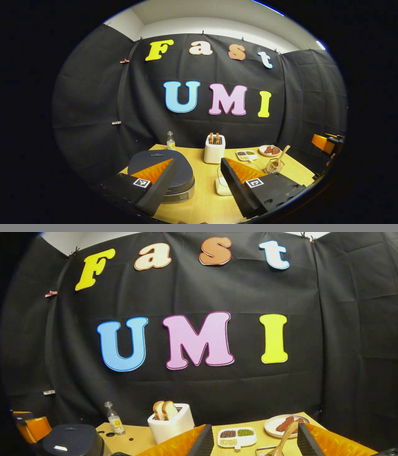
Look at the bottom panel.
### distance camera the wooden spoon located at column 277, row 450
The scene depth at the wooden spoon located at column 277, row 450 is 13.2 inches.

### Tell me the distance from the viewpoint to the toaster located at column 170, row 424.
The toaster located at column 170, row 424 is at a depth of 21.8 inches.

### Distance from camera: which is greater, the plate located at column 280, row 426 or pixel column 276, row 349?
Out of the plate located at column 280, row 426 and pixel column 276, row 349, the one further from the camera is pixel column 276, row 349.

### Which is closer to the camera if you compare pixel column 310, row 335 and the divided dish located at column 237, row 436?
Of pixel column 310, row 335 and the divided dish located at column 237, row 436, the shallower in depth is the divided dish located at column 237, row 436.

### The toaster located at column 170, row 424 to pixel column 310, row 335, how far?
The segment joining the toaster located at column 170, row 424 and pixel column 310, row 335 has a length of 38.3 inches.

